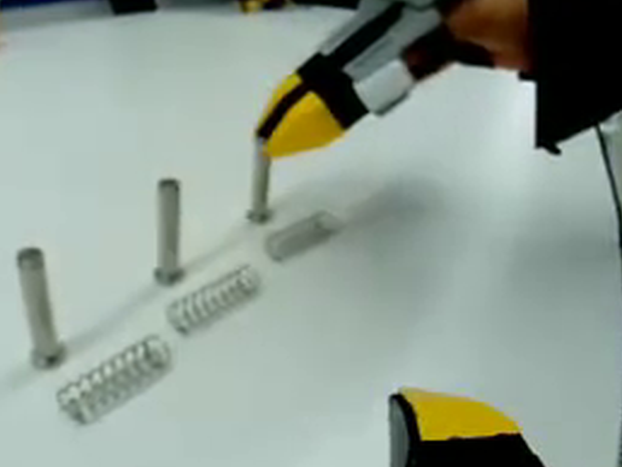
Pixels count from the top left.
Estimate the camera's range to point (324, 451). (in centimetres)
19.4 centimetres

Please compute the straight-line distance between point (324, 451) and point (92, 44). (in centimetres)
87.6 centimetres

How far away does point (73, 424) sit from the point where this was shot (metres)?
0.180 metres

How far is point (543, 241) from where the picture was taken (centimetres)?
36.4 centimetres

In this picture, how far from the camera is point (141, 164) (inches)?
15.6 inches

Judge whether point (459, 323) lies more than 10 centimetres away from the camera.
Yes

